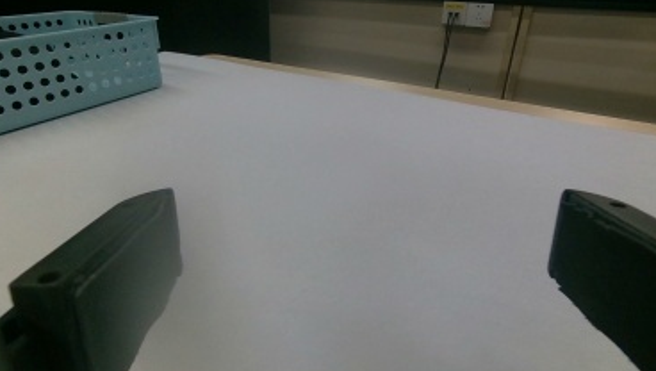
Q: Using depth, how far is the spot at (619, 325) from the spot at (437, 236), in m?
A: 0.163 m
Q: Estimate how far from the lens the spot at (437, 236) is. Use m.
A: 0.235 m
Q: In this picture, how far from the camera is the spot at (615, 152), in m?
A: 0.329 m
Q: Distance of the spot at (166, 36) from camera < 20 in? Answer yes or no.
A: no
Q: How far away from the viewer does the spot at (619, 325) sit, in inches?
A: 2.8 in
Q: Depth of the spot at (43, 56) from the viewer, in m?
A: 0.373 m
